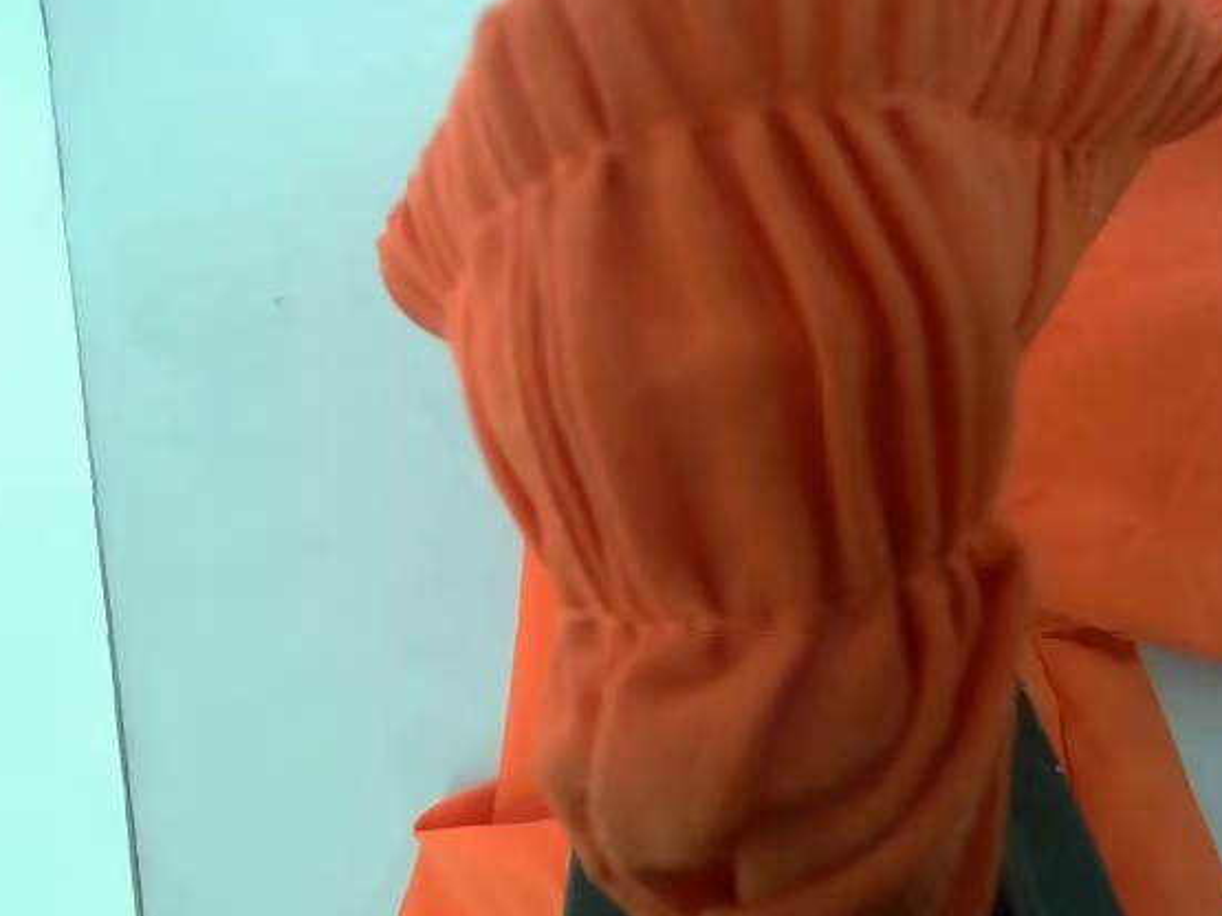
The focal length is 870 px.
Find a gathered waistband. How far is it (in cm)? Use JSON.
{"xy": [758, 368], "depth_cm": 5.8}
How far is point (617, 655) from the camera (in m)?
0.06
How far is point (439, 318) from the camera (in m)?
0.07
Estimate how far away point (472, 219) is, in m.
0.06
